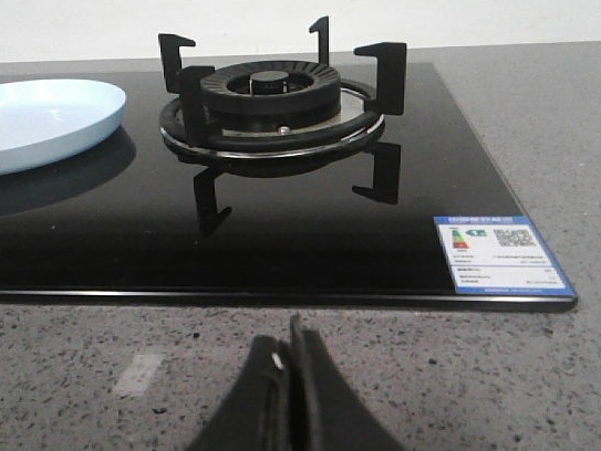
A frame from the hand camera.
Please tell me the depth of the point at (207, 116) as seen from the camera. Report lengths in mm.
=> 401 millimeters
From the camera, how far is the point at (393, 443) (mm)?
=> 73 millimeters
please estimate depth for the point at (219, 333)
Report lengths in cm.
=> 22.1 centimeters
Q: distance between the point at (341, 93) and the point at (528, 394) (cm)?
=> 32.5 centimeters
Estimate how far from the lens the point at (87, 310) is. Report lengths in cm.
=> 23.7 centimeters
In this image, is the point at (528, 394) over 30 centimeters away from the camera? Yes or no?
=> No
